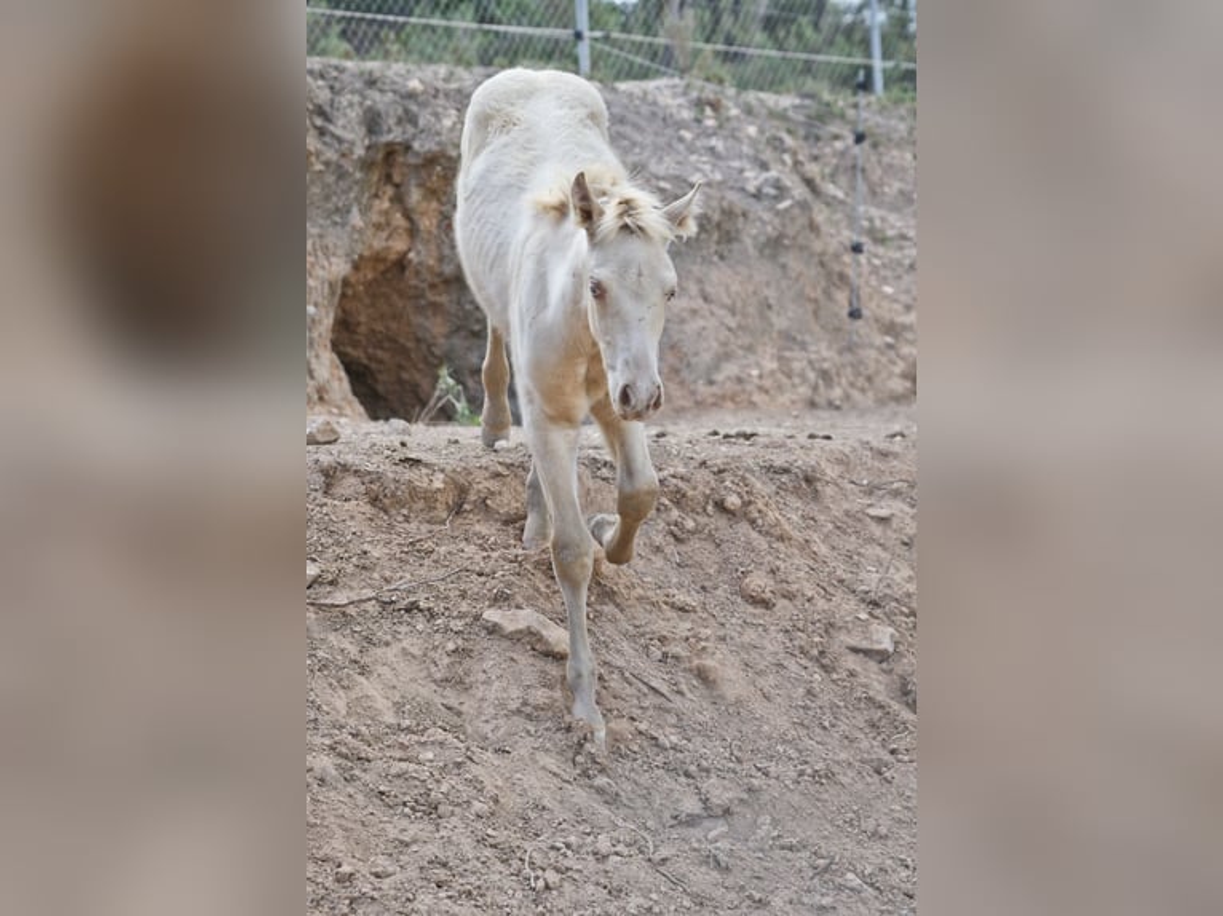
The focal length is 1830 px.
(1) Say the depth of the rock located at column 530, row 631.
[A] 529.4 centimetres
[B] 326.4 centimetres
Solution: B
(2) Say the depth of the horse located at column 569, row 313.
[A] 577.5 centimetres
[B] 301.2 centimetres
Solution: B
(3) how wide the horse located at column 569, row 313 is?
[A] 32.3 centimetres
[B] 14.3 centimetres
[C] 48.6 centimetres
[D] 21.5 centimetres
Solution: A
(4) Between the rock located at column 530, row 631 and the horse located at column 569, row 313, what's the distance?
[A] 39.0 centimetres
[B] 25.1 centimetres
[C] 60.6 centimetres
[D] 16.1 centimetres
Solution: C
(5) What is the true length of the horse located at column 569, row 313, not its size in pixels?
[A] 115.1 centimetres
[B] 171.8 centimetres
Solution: A
